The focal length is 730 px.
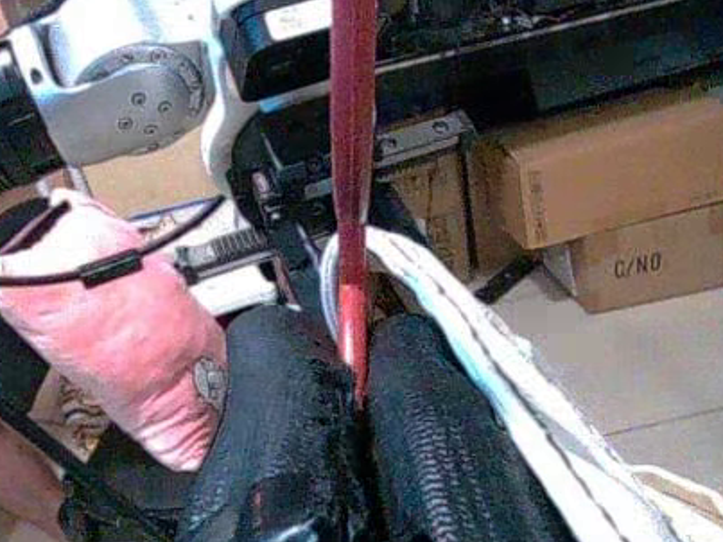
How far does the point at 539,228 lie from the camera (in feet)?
4.934

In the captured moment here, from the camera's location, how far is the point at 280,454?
63 mm

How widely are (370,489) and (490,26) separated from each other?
1370mm

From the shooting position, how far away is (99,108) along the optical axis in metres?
0.278

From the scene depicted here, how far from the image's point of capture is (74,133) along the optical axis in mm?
283

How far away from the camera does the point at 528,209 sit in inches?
58.52

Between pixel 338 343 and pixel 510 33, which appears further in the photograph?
pixel 510 33

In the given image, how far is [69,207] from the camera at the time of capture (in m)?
0.834

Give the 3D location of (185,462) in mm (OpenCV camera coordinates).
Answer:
(-232, 251, 929)

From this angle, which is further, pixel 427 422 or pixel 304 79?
pixel 304 79

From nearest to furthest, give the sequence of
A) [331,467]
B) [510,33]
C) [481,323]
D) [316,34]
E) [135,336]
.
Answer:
[331,467] < [481,323] < [316,34] < [135,336] < [510,33]

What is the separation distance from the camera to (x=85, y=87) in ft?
0.887

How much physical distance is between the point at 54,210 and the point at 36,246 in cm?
5.3

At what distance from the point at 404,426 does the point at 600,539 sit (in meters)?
0.019

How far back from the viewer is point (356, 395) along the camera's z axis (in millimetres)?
74

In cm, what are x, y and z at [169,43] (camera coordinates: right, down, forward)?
(-7.3, -8.6, 26.6)
